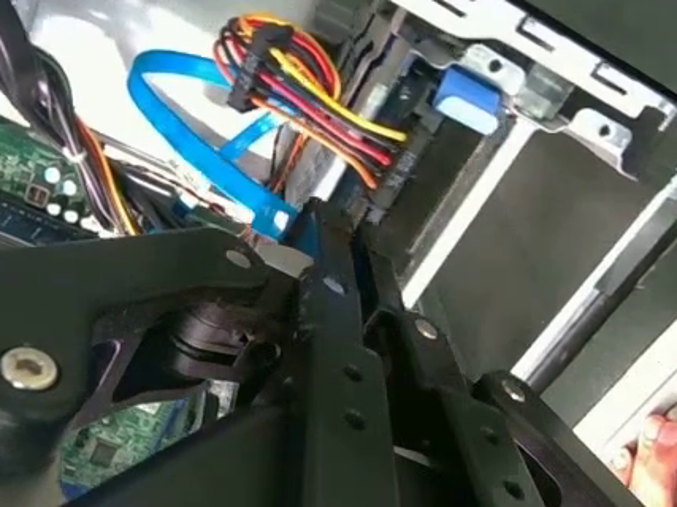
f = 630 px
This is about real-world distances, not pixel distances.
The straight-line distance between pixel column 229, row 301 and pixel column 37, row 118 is 17.8 cm.
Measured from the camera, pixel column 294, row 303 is 11.3 cm away.
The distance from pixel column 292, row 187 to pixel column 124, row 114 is 12.9 cm.
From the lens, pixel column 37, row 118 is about 24.1 cm away.
